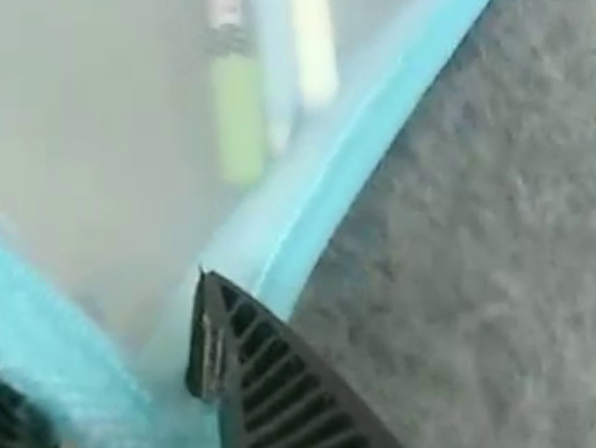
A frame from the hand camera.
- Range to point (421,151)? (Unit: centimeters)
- about 21.2 centimetres
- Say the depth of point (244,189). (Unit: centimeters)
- about 18.5 centimetres
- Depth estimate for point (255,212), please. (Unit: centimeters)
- about 18.0 centimetres
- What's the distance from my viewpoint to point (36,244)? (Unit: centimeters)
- about 16.5 centimetres
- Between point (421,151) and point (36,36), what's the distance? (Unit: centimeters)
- about 10.0 centimetres
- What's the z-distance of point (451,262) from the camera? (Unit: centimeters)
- about 21.2 centimetres
